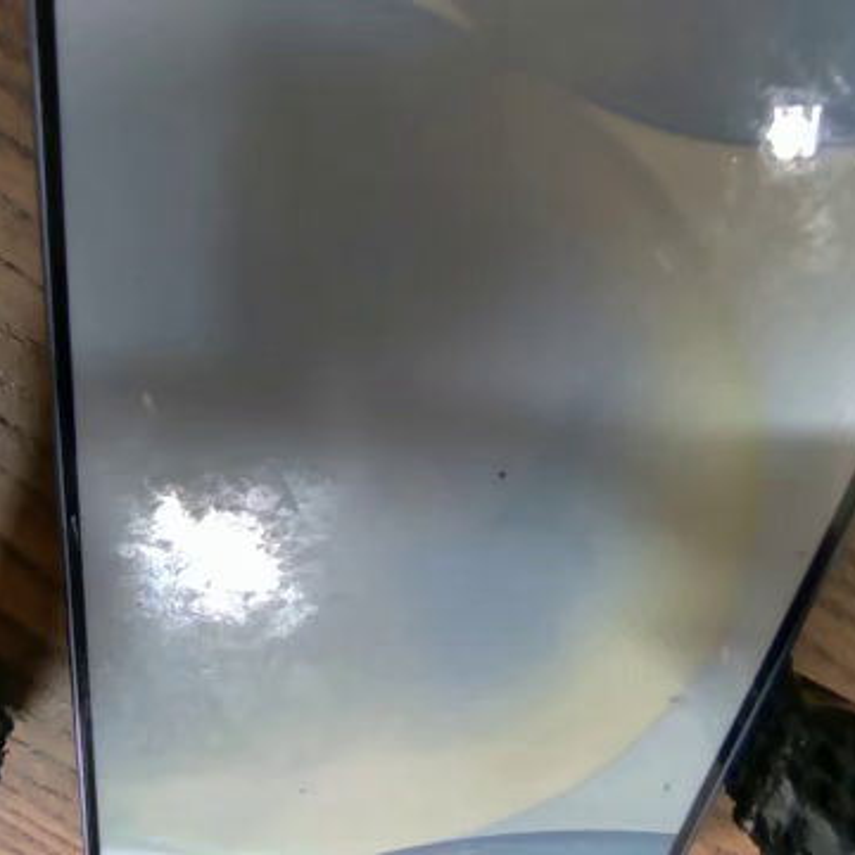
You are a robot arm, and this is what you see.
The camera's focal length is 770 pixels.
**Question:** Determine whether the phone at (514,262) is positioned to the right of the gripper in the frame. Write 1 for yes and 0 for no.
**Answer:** 1

